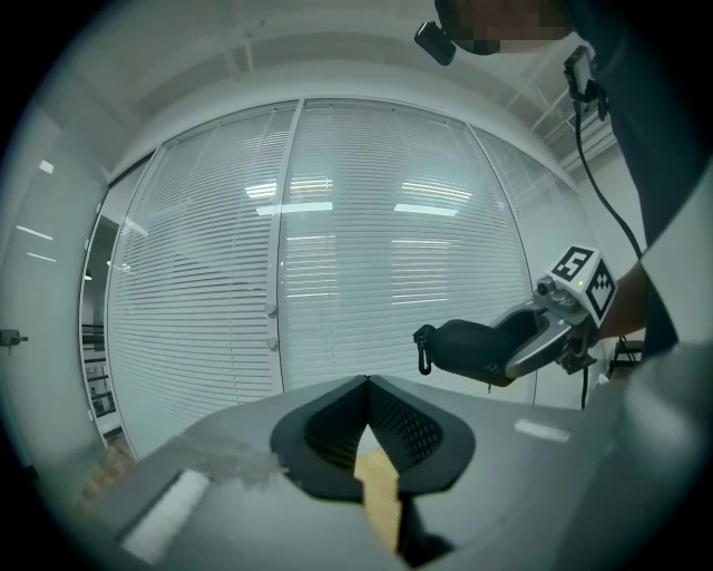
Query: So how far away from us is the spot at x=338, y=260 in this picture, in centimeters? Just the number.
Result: 52.5
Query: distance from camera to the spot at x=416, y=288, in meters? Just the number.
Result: 0.538
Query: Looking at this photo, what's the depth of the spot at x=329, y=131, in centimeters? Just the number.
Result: 61.4
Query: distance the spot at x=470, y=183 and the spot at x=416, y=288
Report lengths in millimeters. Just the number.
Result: 631
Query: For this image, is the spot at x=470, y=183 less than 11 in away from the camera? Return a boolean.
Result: False
